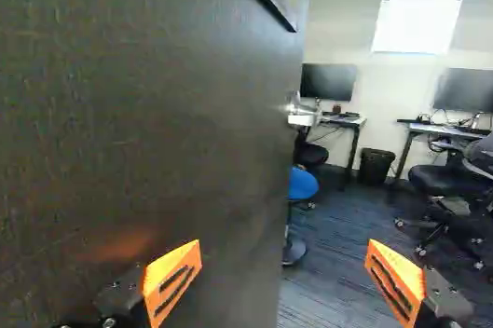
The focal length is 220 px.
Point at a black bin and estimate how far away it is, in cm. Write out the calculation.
Position in the image: (376, 160)
Endpoints: (373, 185), (378, 150)
Span in pixels = sqrt((378 - 373)**2 + (185 - 150)**2) = 35 px
Real span ~ 40.6 cm
Distance = focal length * real span / span in pixels = 220 * 40.6 / 35 = 255.2 cm
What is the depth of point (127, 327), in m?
0.105
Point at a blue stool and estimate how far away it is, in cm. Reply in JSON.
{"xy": [302, 182], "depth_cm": 120.3}
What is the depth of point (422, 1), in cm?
204.8
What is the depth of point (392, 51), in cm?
229.0
